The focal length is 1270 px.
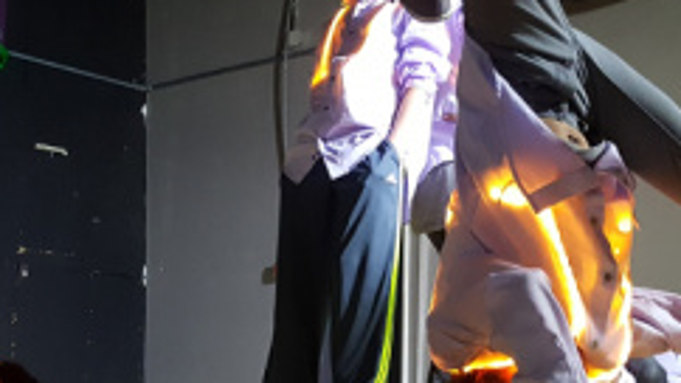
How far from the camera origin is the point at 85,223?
288 inches

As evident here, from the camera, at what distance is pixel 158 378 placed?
7.45 m

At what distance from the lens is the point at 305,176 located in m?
3.38

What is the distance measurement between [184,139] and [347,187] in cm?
440

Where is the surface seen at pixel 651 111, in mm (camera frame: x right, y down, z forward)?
(552, -142, 2222)

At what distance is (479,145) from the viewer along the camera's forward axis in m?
2.03

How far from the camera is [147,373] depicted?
748cm

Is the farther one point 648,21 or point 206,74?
point 206,74

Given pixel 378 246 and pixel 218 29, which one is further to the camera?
pixel 218 29

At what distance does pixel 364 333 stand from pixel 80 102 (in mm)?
4550

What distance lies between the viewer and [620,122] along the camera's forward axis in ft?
7.29

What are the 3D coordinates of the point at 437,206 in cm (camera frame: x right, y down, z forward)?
(28, 4, 371)

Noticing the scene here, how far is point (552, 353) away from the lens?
1.85m

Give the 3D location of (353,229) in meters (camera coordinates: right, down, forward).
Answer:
(0.03, 0.10, 3.28)

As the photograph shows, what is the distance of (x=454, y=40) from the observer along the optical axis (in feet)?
11.1

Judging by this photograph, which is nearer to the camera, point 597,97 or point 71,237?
point 597,97

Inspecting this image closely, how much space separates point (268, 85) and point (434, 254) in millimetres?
2021

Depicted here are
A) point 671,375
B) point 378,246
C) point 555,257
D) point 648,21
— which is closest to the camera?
point 555,257

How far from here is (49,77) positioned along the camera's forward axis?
23.7 ft

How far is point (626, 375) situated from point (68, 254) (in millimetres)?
4274

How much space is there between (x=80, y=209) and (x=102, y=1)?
1.29 metres

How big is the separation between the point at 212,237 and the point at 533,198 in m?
5.49

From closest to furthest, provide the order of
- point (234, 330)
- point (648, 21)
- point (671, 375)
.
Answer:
1. point (671, 375)
2. point (648, 21)
3. point (234, 330)
